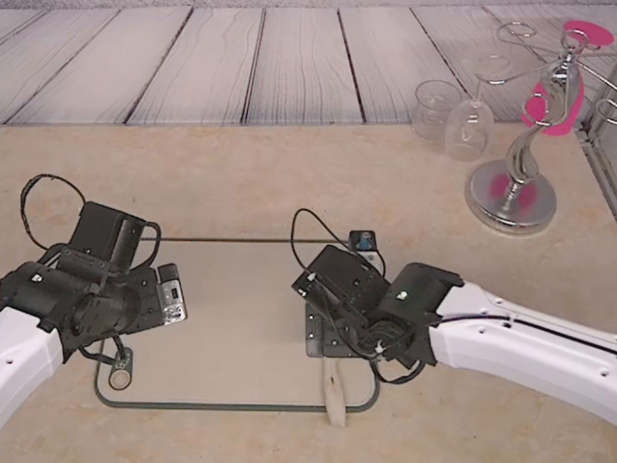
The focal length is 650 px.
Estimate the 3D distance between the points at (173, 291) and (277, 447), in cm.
28.2
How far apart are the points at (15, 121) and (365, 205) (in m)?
0.694
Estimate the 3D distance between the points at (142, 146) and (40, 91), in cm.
21.6
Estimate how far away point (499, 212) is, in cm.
113.6
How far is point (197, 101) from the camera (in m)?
1.236
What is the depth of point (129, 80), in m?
1.197
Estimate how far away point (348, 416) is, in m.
0.861
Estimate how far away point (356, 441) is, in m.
0.862
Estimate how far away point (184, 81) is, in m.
1.196
